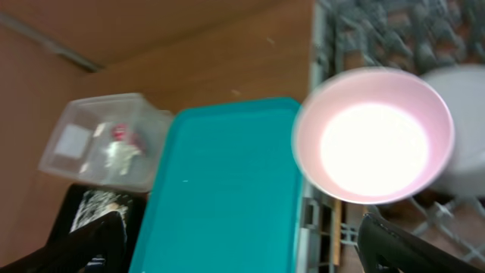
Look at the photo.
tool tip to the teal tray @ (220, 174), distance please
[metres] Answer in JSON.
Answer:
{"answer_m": 0.340}
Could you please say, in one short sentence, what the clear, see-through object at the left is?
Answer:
It is a clear plastic container with a few small items inside.
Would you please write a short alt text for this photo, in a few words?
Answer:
Pink dish in rack beside teal tray
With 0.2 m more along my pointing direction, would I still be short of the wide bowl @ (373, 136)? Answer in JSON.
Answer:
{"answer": false}
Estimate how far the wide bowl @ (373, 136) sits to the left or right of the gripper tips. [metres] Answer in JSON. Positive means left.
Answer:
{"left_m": -0.121}
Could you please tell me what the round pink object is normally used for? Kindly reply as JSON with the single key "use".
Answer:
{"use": "holding or serving food"}
